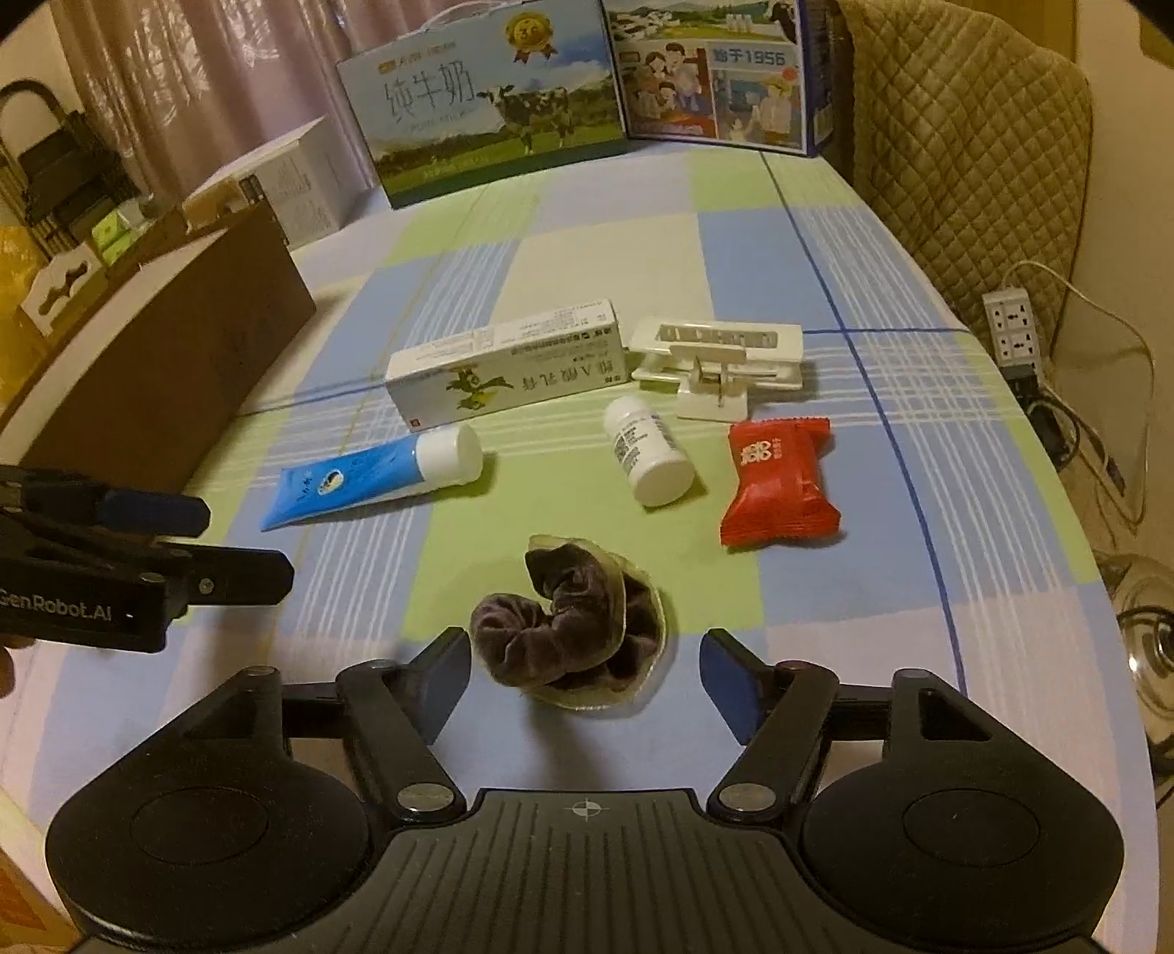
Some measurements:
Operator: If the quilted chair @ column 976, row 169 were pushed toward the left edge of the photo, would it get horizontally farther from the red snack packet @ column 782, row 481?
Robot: no
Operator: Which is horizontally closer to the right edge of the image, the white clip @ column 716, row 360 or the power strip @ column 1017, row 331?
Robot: the power strip
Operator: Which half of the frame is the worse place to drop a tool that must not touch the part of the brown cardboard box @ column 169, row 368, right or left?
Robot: left
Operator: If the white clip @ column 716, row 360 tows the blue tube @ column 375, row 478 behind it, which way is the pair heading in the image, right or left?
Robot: right
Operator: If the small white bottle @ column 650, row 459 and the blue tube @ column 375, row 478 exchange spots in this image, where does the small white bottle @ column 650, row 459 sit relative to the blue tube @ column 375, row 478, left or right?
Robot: left
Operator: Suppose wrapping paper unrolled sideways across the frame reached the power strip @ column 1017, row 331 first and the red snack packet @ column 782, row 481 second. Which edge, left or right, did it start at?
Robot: right
